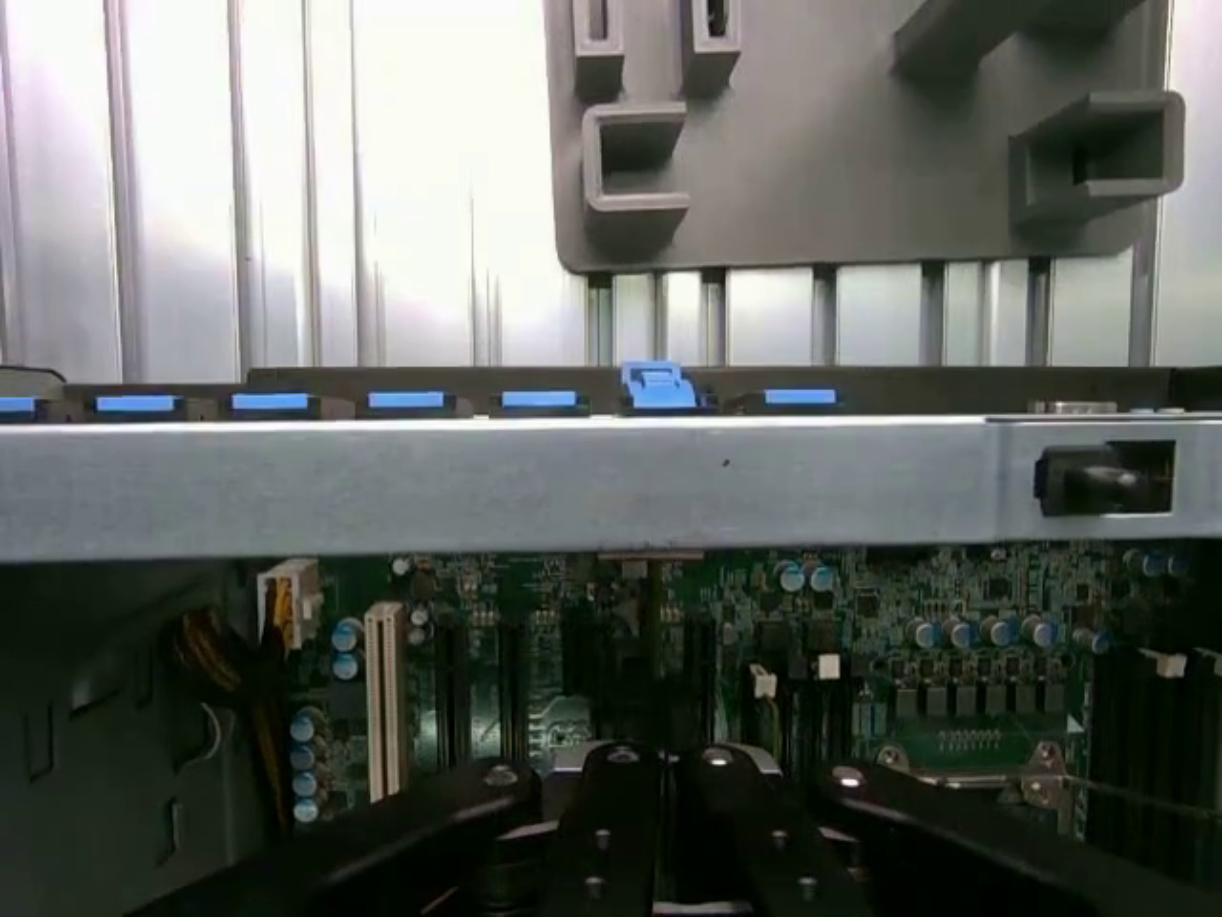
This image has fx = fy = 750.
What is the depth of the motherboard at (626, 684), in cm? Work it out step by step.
Real size ≈ 27.4 cm
Edges: (289, 692), (1090, 675)
Apparent size = sqrt((1090 - 289)^2 + (692 - 675)^2) = 801 px
Depth = focal length * real size / apparent size = 750 * 27.4 / 801 = 25.7 cm
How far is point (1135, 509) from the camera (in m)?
0.101
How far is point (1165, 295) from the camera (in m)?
0.273
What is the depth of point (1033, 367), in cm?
25.8
